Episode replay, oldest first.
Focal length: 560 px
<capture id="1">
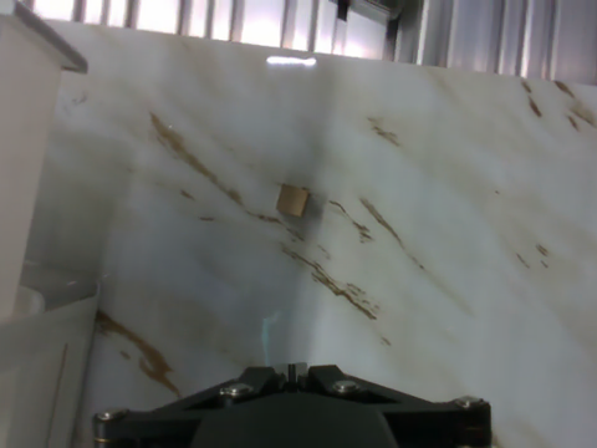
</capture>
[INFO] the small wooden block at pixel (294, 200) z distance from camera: 42.5 cm
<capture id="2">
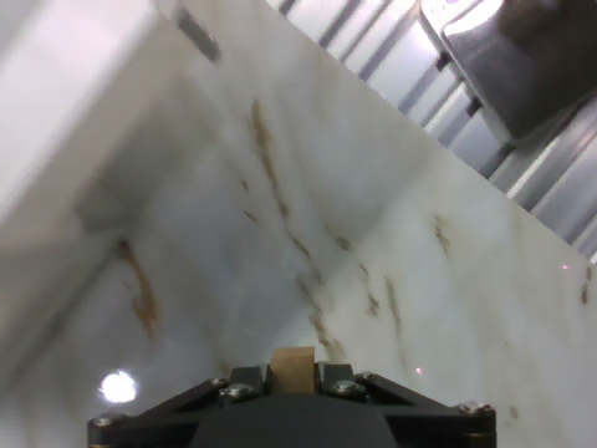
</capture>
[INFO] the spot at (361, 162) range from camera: 44.5 cm
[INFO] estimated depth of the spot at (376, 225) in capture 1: 42.6 cm
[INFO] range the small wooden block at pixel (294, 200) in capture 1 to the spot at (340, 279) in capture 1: 6.9 cm
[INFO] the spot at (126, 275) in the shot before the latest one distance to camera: 42.7 cm
